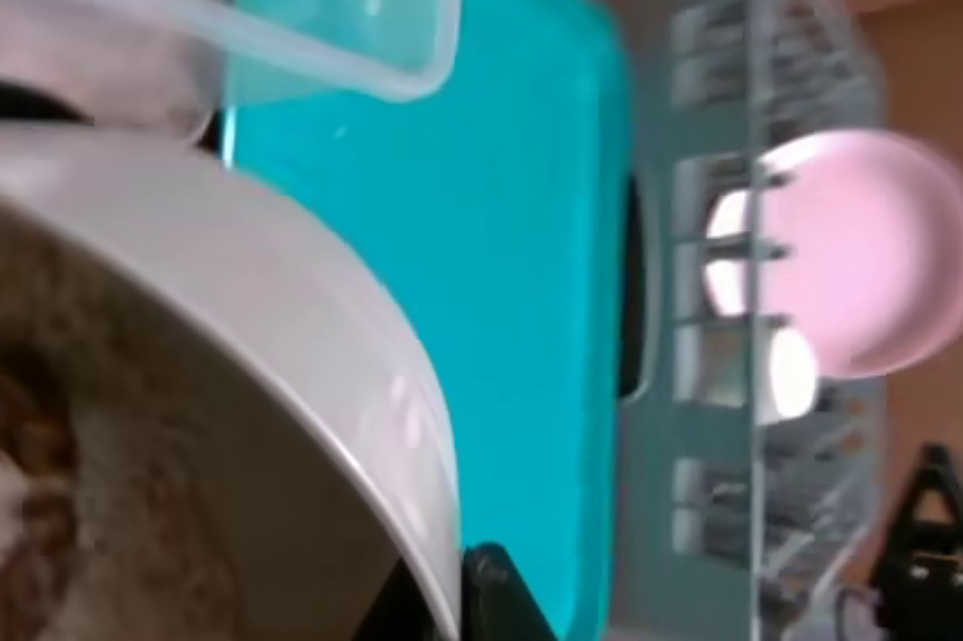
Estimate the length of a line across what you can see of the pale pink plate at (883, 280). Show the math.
Actual size ≈ 17.9 cm
Edges: (877, 131), (877, 374)
Size in the image = 374 - 131 = 243 px
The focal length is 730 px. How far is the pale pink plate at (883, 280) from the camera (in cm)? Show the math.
Distance from the camera = focal length * actual size / size in the image = 730 * 17.9 / 243 = 53.8 cm
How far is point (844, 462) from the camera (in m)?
0.83
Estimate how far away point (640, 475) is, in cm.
47.6
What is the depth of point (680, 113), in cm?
46.4
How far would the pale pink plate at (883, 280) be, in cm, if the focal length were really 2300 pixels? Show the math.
Distance from the camera = focal length * actual size / size in the image = 2300 * 17.9 / 243 = 169.4 cm
